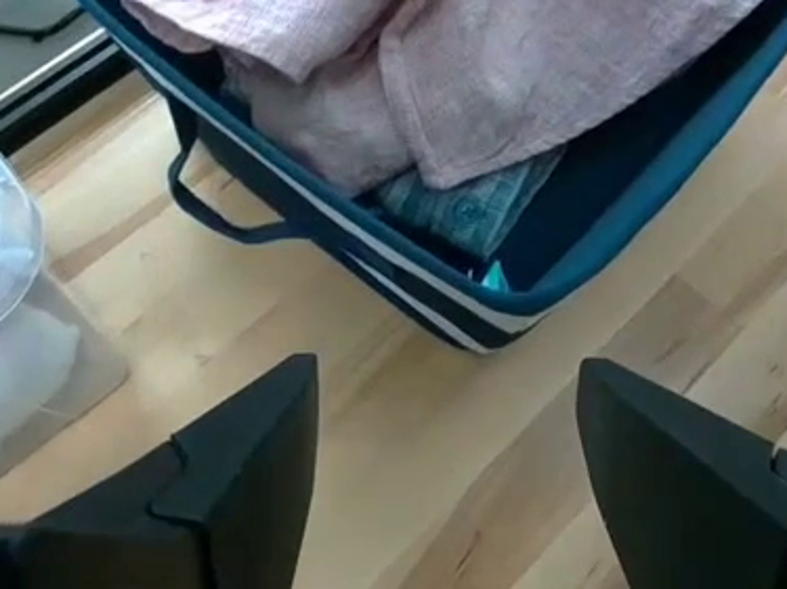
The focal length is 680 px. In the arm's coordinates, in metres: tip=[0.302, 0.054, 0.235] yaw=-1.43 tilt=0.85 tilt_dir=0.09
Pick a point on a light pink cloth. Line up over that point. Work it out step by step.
Light pink cloth: at (441, 26)
Where the gripper would land: (380, 558)
Error right in the picture ≈ 0.021 m
Error up in the picture ≈ 0.196 m
Picture right, in the arm's axes = (cos(yaw), sin(yaw)) = (cos(-1.43), sin(-1.43)) = (0.140, -0.990)
Picture up, in the arm's axes = (-sin(yaw), cos(yaw)) = (0.990, 0.140)
Move = error right × picture right + error up × picture up = 0.021 × (0.140, -0.990) + 0.196 × (0.990, 0.140) = (0.197, 0.007) m
Target = tip + move = (0.302, 0.054) + (0.197, 0.007) = (0.499, 0.061) m
Distance to move = √(0.197² + 0.007²) = 0.197 m
Already lined up (within 0.02 m)? 0.197 ≥ 0.02, so no
